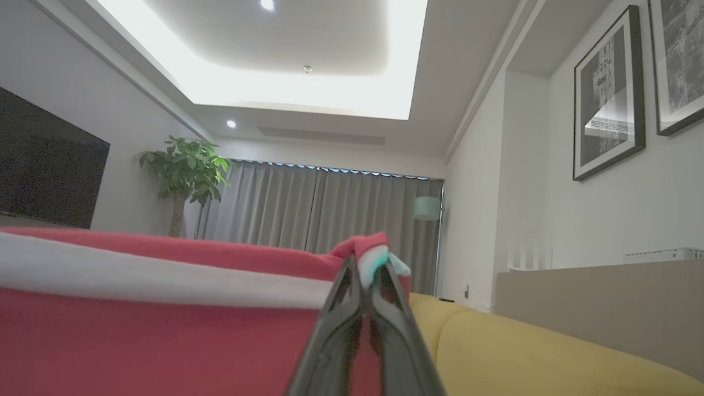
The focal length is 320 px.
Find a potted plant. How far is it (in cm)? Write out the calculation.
Location: (186, 168)
Opposite edges: (158, 194), (228, 164)
Size in the image = sqrt((228 - 158)**2 + (194 - 164)**2) = 76 px
Real size ~ 75.3 cm
Distance = focal length * real size / size in the image = 320 * 75.3 / 76 = 317.1 cm
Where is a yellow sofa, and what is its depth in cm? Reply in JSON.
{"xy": [562, 366], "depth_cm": 60.3}
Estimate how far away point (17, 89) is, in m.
1.880
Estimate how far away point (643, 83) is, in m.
1.148
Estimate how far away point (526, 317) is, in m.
1.381
